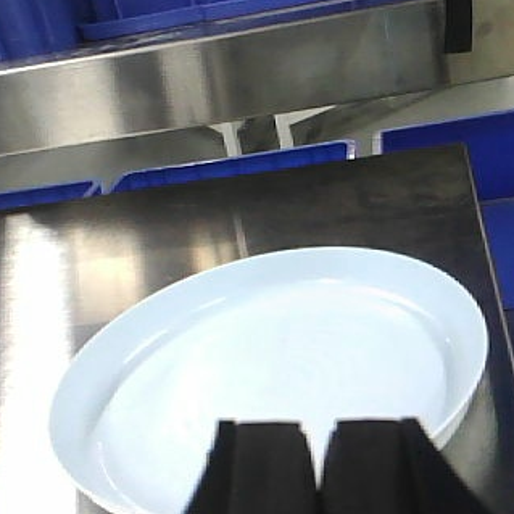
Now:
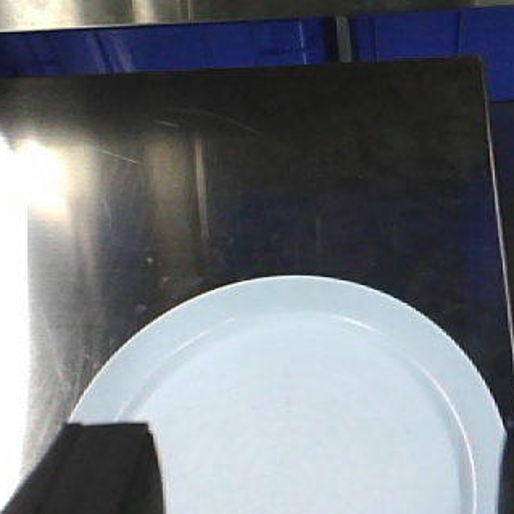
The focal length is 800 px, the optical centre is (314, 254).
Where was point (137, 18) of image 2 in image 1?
[175, 122]
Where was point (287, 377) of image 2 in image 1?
[287, 328]
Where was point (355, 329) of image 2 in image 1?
[349, 289]
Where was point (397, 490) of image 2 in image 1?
[386, 383]
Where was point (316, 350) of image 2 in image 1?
[314, 309]
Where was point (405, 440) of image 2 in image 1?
[394, 353]
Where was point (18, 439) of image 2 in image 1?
[39, 395]
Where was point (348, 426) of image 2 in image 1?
[342, 350]
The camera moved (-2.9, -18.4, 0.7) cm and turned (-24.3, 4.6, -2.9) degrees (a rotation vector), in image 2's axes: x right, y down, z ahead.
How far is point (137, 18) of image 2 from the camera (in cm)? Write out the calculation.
In image 1: (175, 122)
Lens distortion: small
With the camera's turn undone = (175, 122) rotated by (24.3, -4.6, 2.9) degrees = (92, -297)
Disparity in y = -297 − 18 = -315 px
Pixels from centre = -297 − 254 = -551 px
Depth = (focal length × move down − pixels from centre × move ahead) / disparity = (800 × (-18.4) − (-551) × 0.7) / (-315) = (-14720 − (-385.7)) / (-315) = -14334.3 / (-315) = 45.5 cm
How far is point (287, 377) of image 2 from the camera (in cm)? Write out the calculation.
In image 1: (287, 328)
Lens distortion: small
With the camera's turn undone = (287, 328) rotated by (24.3, -4.6, 2.9) degrees = (223, -26)
Disparity in y = -26 − 377 = -403 px
Pixels from centre = -26 − 254 = -280 px
Depth = (focal length × move down − pixels from centre × move ahead) / disparity = (800 × (-18.4) − (-280) × 0.7) / (-403) = (-14720 − (-196)) / (-403) = -14524 / (-403) = 36.0 cm
